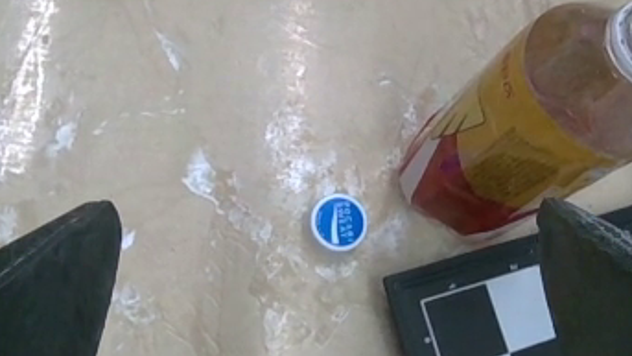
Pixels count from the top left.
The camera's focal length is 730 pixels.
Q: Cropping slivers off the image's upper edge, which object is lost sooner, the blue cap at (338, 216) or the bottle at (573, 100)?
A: the bottle
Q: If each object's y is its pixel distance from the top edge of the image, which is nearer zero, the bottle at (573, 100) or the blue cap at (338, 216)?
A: the bottle
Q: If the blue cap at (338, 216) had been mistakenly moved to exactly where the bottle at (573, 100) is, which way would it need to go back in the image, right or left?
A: left
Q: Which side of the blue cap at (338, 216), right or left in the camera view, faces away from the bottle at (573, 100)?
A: left
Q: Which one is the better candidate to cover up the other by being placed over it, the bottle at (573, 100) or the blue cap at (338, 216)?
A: the bottle
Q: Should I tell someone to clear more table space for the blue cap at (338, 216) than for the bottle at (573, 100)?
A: no
